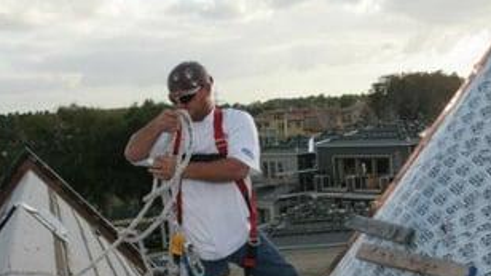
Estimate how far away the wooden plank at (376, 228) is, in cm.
409.4
